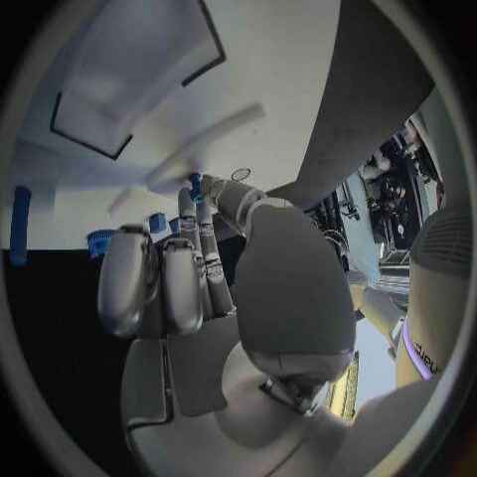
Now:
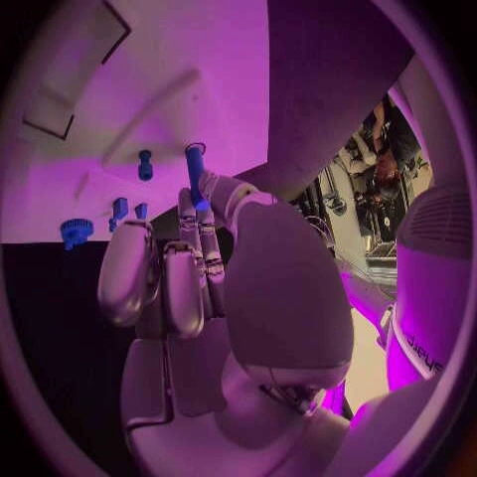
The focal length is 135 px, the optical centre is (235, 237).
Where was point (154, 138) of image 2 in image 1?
[204, 163]
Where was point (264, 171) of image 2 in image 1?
[292, 188]
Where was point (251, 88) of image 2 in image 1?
[301, 124]
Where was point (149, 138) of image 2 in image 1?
[200, 163]
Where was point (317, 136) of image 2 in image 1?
[343, 158]
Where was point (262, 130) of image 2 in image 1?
[300, 157]
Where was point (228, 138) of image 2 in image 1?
[269, 164]
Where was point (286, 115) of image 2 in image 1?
[321, 143]
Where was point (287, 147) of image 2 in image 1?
[316, 168]
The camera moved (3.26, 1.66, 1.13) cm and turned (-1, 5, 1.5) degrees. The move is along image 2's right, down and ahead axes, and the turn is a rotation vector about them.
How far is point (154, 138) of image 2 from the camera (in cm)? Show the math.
Match in image 1: (204, 163)
Lens distortion: too large to triangulate
Depth ≈ 9.1 cm
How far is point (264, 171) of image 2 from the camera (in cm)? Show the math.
Match in image 1: (292, 188)
Lens distortion: too large to triangulate
Depth ≈ 25.0 cm
